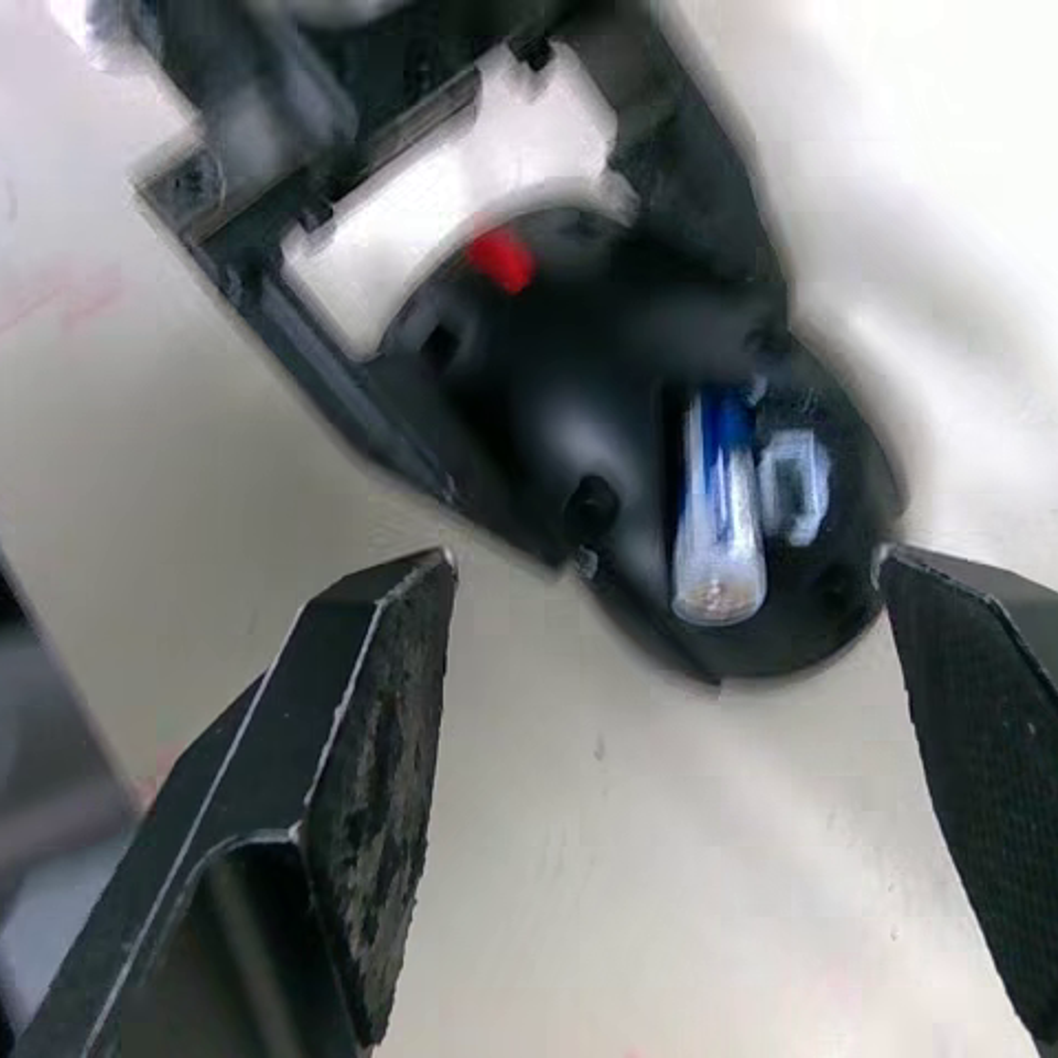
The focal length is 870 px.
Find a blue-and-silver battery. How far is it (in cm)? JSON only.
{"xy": [719, 560], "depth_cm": 13.8}
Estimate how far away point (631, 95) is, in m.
0.153
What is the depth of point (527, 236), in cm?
16.3
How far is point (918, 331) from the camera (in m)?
0.170
